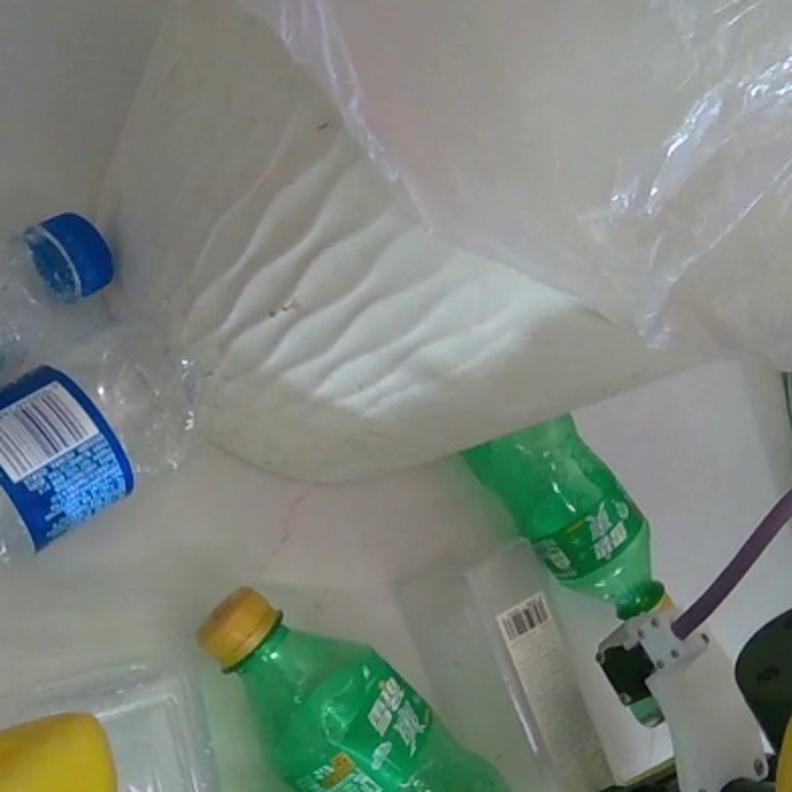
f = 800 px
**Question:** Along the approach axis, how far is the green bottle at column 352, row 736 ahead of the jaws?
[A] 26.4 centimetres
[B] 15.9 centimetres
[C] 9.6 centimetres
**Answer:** B

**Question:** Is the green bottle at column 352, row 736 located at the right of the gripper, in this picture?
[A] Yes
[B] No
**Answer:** B

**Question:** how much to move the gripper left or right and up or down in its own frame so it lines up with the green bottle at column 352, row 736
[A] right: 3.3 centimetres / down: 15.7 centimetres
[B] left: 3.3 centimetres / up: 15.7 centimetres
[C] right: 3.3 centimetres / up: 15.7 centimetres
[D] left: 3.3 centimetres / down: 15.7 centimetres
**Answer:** D

